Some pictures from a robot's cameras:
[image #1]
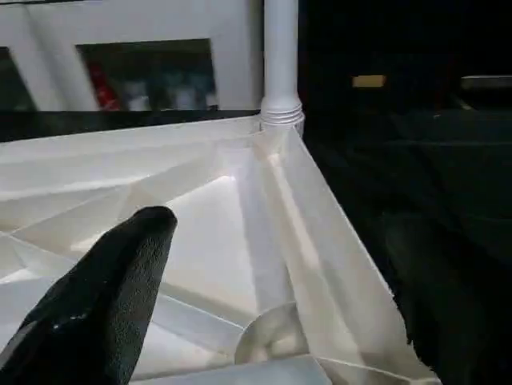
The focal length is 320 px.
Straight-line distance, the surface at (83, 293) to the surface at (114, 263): 0.01 meters.
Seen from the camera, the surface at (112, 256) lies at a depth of 0.07 meters.
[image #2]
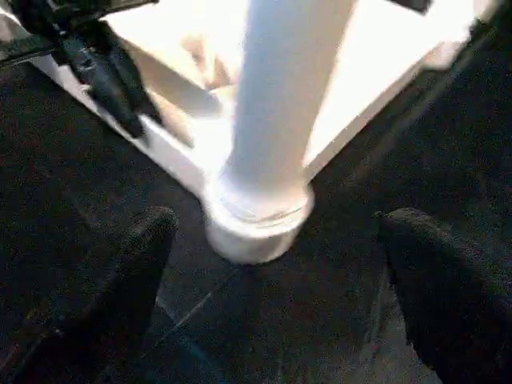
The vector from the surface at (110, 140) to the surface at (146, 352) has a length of 0.18 meters.
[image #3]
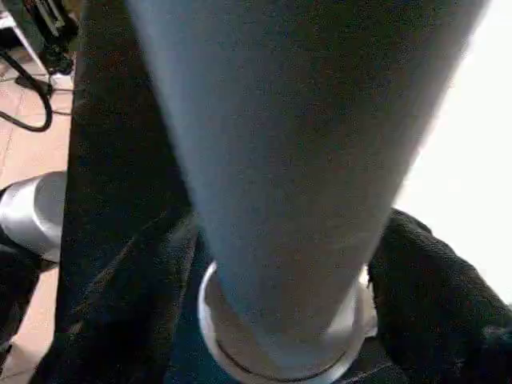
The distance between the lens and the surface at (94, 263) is 0.19 meters.
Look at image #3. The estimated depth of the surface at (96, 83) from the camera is 0.29 meters.
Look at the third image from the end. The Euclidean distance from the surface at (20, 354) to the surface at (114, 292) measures 0.02 meters.
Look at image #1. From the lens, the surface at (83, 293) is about 0.06 meters away.
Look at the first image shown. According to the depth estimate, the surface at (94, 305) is 0.06 meters from the camera.
